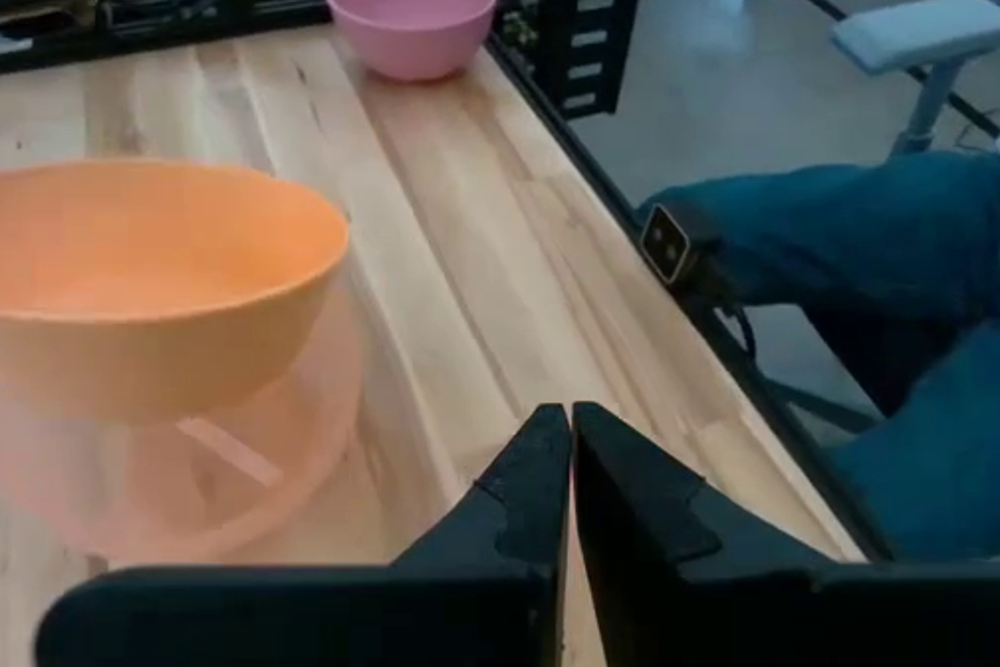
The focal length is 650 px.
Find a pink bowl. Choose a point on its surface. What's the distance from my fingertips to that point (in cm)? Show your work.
Where the fingertips would meet: at (573, 435), depth ≈ 11.0 cm
Pink bowl: at (413, 4), depth ≈ 61.1 cm
Ahead = object depth - fingertip depth = 61.1 - 11.0 = 50.1 cm
Right of the fingertips ≈ -10.5 cm
Down from the fingertips ≈ -32.3 cm
Total distance = √(ahead² + right² + down²) = √(50.1² + (-10.5)² + (-32.3)²) = 60.5 cm
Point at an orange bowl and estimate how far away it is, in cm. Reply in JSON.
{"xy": [135, 268], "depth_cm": 32.8}
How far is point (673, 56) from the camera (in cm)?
229.9
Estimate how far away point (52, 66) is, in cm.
57.9
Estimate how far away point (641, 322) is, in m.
0.43
